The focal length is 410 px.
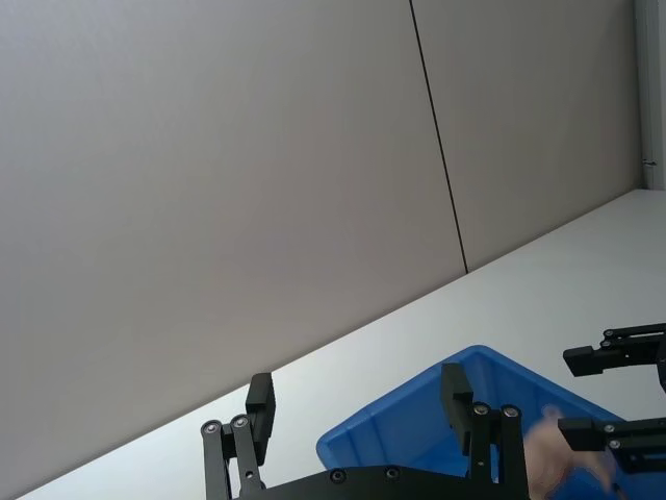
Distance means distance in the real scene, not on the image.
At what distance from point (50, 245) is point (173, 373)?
22.0 cm

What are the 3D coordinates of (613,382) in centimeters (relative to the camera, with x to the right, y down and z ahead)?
(29.0, 13.5, 41.7)

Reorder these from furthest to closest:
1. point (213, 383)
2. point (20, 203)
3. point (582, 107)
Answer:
1. point (582, 107)
2. point (213, 383)
3. point (20, 203)

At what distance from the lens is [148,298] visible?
0.521m

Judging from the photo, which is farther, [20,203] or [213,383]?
[213,383]

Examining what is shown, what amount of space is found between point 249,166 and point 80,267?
0.778 feet

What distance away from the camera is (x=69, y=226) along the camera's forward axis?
472 millimetres

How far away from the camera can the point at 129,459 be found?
0.504 meters

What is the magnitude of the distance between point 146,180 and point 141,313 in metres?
0.168

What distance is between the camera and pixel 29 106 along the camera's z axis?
17.32 inches

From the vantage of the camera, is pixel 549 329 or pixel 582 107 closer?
pixel 549 329

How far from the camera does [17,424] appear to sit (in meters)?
0.493

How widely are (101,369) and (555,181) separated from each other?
0.814m

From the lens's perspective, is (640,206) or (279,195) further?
(640,206)

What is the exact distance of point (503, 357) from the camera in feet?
1.227

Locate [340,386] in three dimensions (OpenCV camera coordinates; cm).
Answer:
(1.1, 16.8, 51.0)

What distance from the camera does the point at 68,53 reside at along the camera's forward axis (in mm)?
445

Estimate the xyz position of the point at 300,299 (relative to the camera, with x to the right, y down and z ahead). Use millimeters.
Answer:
(-46, 69, 597)

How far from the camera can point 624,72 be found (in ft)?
2.603

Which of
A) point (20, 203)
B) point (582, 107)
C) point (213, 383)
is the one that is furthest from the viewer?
point (582, 107)

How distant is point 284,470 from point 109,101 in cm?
44.9

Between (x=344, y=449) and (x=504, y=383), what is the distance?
6.18 inches

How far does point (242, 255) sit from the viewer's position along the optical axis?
21.82 inches
